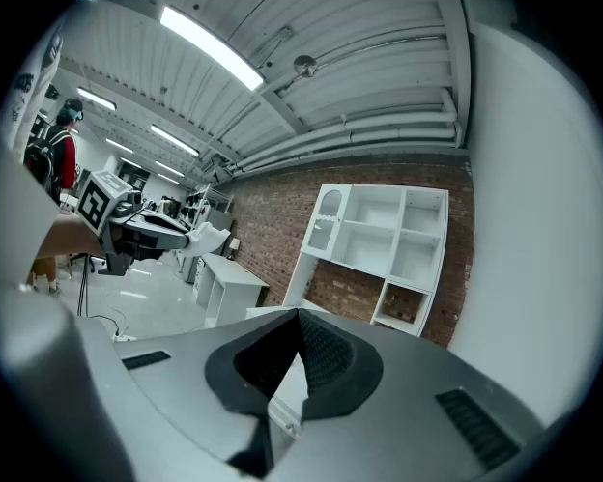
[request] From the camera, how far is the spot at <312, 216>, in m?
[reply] 1.276 m
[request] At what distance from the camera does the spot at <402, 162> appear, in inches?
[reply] 47.6 in
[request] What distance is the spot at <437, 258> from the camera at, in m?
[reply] 0.707 m
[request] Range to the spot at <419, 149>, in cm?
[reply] 110.8 cm
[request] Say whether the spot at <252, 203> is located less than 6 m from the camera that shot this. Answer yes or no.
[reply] yes
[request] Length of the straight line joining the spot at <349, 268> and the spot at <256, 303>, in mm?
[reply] 1310 mm
